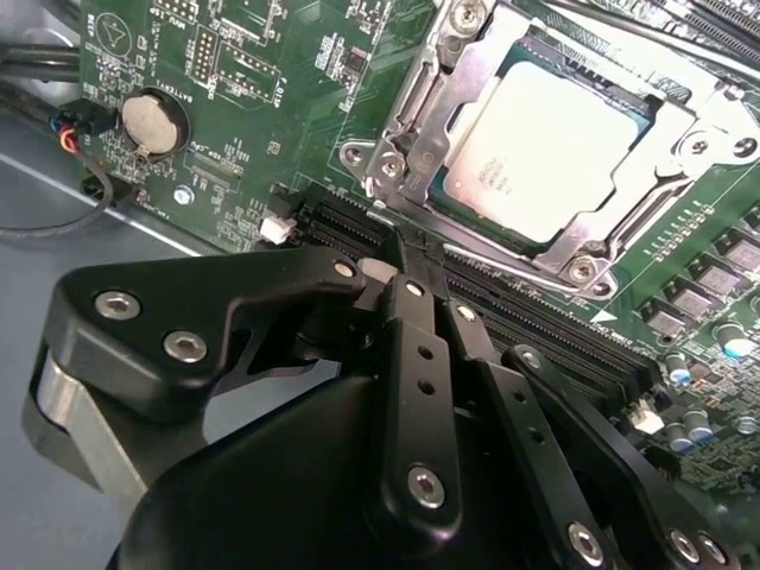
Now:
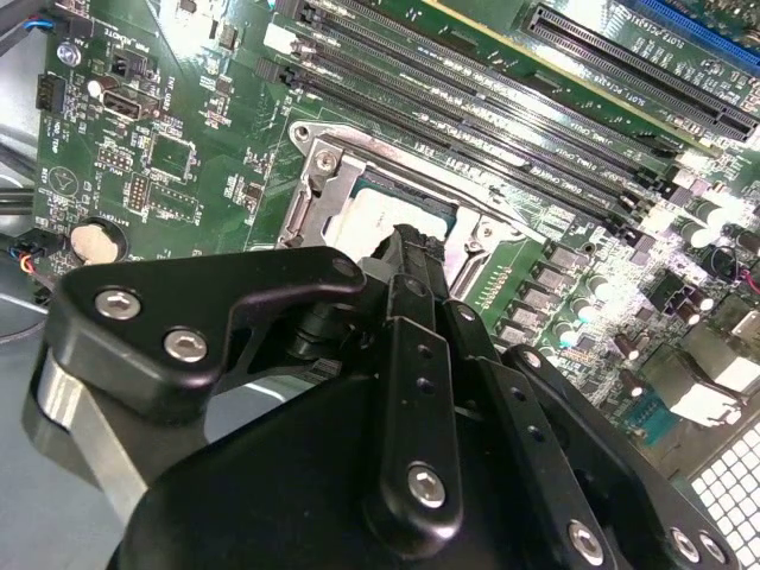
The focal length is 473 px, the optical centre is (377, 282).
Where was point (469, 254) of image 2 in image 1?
[659, 180]
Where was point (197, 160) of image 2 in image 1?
[283, 10]
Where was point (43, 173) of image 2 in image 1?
[89, 22]
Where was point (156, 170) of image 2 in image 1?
[228, 23]
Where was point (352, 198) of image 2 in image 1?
[499, 78]
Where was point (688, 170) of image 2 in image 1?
out of view
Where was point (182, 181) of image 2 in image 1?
[261, 40]
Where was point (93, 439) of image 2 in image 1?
on the gripper
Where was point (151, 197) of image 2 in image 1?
[220, 63]
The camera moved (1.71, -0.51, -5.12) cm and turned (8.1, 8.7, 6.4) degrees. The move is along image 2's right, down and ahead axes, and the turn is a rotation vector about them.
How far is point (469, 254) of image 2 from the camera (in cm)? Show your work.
In image 1: (659, 180)
Lens distortion: small
With the camera's turn undone = (659, 180) rotated by (-8.1, -8.7, -6.4) degrees = (556, 229)
Shift in x = 556 - 469 = 87 px
Pixels from centre = 556 - 377 = 179 px
Depth = (focal length * move right - pixels from centre * move ahead) / shift = (473 * 1.71 - 179 * (-5.12)) / 87 = (808.83 - (-916.48)) / 87 = 1725.31 / 87 = 19.8 cm
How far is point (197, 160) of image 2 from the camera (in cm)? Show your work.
In image 1: (283, 10)
Lens distortion: small
With the camera's turn undone = (283, 10) rotated by (-8.1, -8.7, -6.4) degrees = (189, 98)
Shift in y = 98 - 160 = -62 px
Pixels from centre = 98 - 282 = -184 px
Depth = (focal length * move down - pixels from centre * move ahead) / shift = (473 * (-0.51) - (-184) * (-5.12)) / (-62) = (-241.23 - 942.08) / (-62) = -1183.31 / (-62) = 19.1 cm
